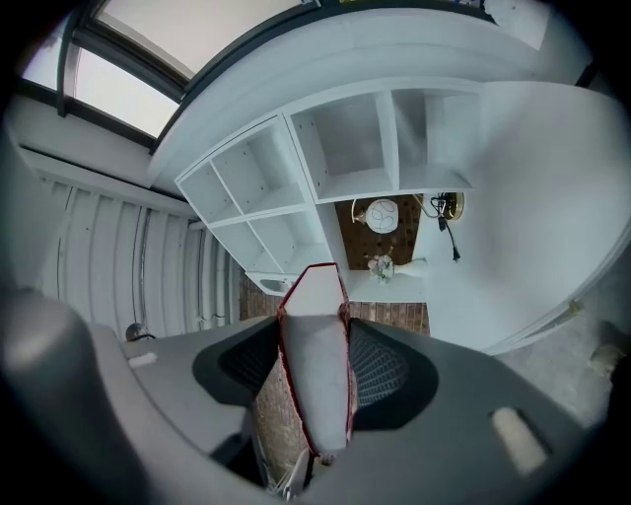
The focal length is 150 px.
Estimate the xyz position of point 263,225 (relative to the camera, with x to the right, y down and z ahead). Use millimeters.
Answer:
(-261, -112, 705)

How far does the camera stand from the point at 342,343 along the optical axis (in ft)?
0.29

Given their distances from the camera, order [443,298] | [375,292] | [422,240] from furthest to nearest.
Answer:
[375,292] > [422,240] > [443,298]

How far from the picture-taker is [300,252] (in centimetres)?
95.7

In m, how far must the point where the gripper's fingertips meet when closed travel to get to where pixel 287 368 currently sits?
0.04

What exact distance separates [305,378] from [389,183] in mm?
504

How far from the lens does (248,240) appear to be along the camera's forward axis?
0.98 meters

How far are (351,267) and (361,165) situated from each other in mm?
798

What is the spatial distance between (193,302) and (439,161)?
224.9 cm

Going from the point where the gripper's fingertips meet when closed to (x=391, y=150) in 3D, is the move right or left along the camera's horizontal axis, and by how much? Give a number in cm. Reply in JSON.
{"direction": "right", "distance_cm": 20.3}

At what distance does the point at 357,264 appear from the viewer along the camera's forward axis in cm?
116.9

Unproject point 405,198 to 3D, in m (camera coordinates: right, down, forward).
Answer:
(0.729, -0.405, 1.082)

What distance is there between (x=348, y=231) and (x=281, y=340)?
1194 millimetres

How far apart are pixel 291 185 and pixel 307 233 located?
328mm

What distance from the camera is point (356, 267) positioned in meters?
1.17

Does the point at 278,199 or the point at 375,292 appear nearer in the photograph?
the point at 278,199

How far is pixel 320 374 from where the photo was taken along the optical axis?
9.0cm

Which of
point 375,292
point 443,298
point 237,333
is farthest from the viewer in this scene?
point 375,292

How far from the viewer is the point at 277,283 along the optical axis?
98.6 centimetres

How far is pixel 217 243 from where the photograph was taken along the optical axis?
140.5 centimetres

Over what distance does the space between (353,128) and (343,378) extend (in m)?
0.70

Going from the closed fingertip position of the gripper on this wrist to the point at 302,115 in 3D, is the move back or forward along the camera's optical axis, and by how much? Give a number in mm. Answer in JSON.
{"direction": "forward", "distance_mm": 258}

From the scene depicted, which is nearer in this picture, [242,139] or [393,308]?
[242,139]

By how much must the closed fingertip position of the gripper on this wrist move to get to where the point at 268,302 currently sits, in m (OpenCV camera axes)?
(-0.488, 0.505, 1.334)

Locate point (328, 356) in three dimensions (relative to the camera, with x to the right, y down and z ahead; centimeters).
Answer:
(0.8, 7.5, 9.0)

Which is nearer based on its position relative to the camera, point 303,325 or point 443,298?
point 303,325

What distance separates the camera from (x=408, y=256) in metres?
1.04
